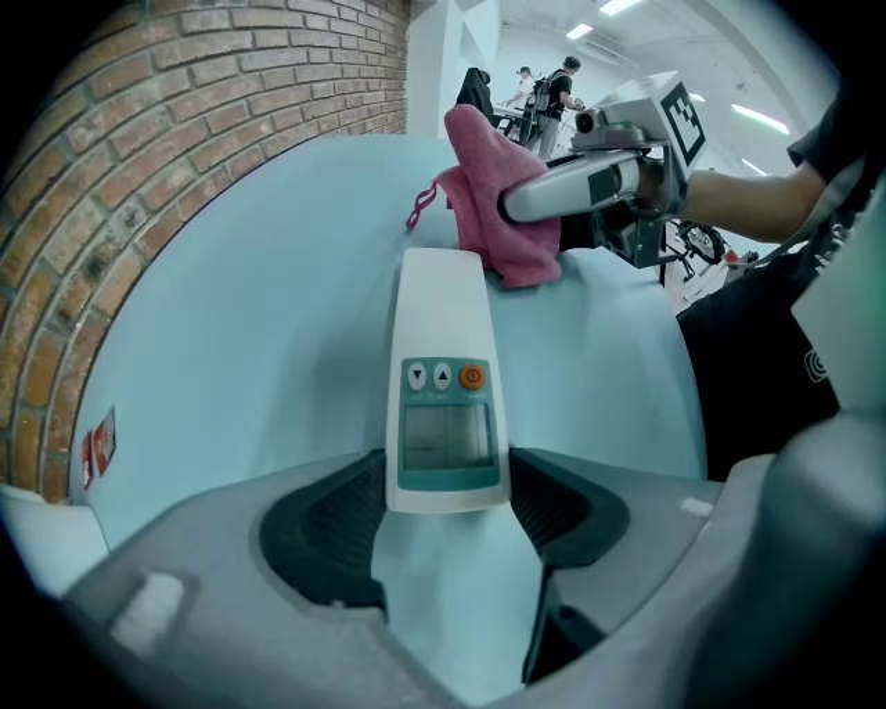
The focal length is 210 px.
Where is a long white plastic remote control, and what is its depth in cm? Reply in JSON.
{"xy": [443, 362], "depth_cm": 10.0}
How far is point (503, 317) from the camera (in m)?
0.141
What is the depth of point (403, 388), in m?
0.093
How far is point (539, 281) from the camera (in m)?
0.142
